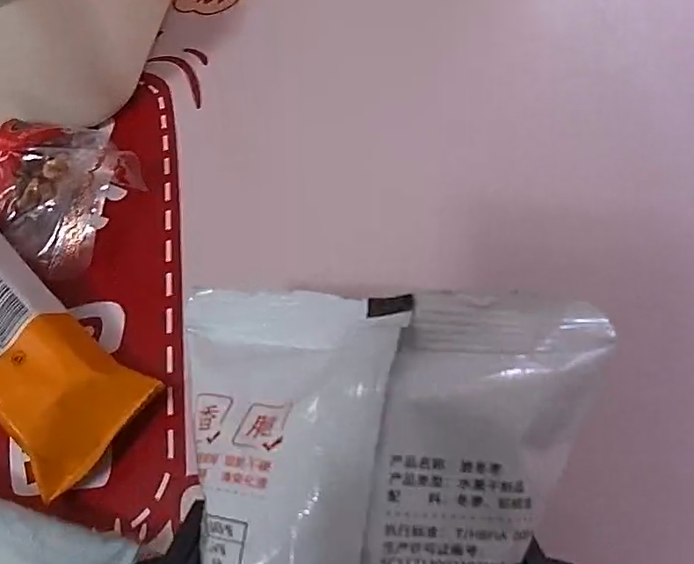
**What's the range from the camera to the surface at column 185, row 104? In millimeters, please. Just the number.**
211

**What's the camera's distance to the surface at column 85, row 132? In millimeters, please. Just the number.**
181

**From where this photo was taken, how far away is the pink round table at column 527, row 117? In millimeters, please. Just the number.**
193

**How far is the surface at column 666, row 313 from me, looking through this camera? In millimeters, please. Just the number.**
152

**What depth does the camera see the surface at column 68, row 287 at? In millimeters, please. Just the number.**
174

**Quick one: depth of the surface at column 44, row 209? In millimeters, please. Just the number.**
166

